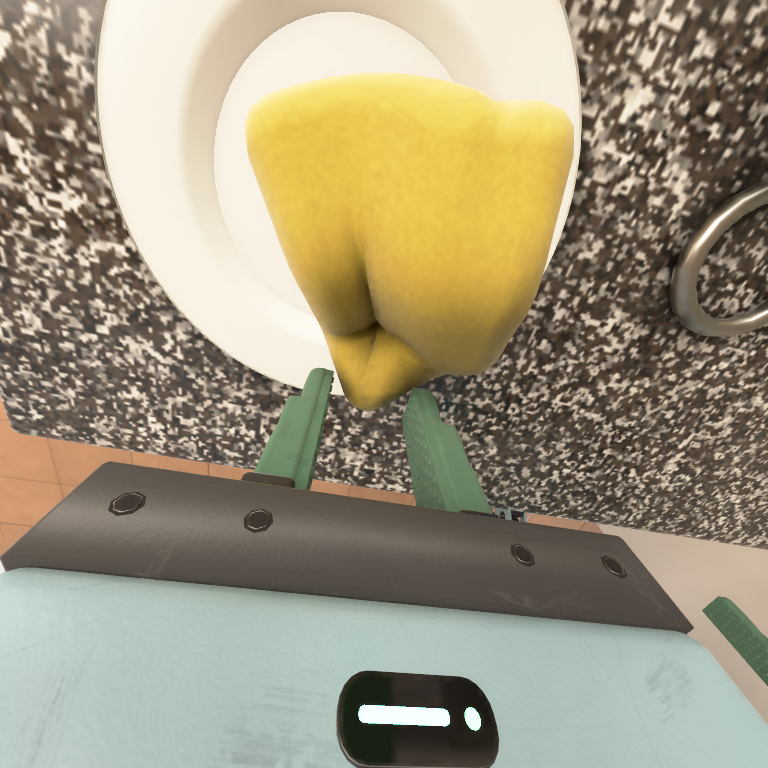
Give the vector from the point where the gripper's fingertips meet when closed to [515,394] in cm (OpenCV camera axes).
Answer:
(11.7, 0.3, 11.3)

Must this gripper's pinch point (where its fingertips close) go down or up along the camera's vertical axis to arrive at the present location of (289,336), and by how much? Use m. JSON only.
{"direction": "up", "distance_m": 0.039}

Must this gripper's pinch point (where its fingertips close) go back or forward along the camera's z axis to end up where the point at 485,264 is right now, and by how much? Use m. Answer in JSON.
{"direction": "back", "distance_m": 0.069}

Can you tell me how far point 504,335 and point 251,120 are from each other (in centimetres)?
9.4

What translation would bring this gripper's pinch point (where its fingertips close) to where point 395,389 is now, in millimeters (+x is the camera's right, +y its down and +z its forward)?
(12, -3, -8)

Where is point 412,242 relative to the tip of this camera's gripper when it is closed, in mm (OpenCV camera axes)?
(15, -45, -66)

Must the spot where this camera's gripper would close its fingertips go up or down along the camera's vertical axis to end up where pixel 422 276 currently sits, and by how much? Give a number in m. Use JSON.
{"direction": "up", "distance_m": 0.037}

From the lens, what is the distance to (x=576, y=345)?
0.812 feet

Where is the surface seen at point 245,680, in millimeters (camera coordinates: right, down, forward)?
(-16, 34, 36)

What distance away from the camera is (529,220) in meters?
0.079

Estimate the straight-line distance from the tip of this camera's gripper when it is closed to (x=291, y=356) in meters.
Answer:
0.096

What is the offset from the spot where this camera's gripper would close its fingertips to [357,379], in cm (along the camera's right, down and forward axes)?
(-0.5, -0.8, -1.2)

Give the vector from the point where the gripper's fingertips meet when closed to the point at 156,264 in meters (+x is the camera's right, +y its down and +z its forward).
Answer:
(-0.132, -0.079, 0.040)

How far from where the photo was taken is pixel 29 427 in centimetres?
26.0

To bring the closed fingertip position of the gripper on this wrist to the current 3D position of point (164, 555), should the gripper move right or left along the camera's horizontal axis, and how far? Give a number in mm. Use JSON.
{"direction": "left", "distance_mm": 25}

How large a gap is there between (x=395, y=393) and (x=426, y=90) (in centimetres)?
10.3

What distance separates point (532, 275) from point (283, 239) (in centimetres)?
7.3

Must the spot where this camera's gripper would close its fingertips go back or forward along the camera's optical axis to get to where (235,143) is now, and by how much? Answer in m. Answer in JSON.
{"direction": "forward", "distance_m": 0.025}

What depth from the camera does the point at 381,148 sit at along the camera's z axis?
8.2 centimetres

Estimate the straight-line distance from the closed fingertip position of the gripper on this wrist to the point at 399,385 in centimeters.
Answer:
1.7
